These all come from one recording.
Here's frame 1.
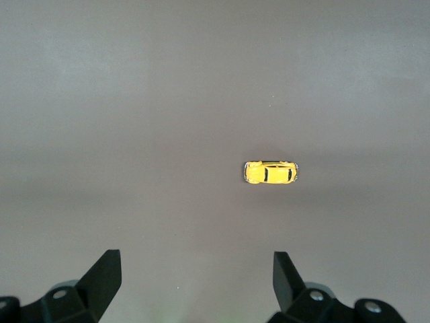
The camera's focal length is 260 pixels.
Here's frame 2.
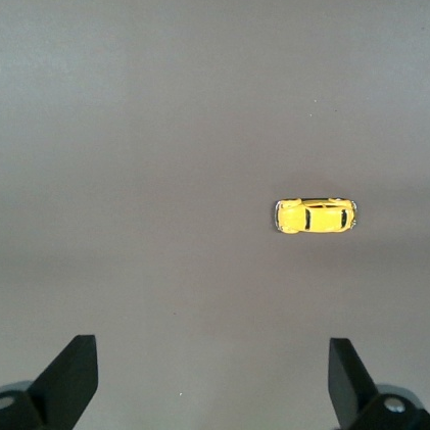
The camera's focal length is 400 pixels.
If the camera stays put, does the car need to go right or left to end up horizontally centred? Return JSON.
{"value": "left"}
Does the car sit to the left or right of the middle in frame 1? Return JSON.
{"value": "right"}
